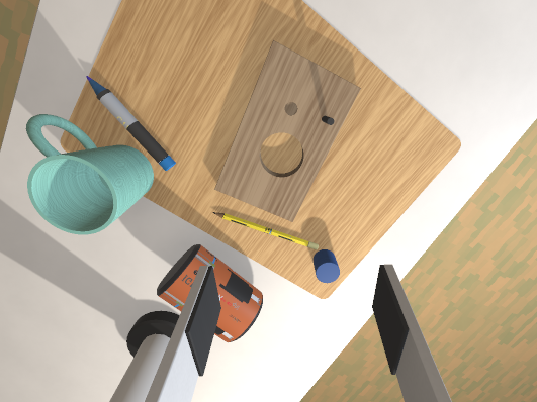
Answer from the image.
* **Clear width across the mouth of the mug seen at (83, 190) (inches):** 3 in
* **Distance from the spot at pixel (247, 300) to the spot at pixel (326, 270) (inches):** 4 in
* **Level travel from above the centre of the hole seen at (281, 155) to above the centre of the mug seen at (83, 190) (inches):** 7 in
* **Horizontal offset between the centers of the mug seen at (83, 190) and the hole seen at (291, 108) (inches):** 8 in
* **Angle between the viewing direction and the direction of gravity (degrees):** 19 deg
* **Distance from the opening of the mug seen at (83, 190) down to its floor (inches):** 3 in
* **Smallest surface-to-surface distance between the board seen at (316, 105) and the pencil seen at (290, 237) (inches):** 1 in
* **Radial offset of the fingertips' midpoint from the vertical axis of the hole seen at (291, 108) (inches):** 2 in
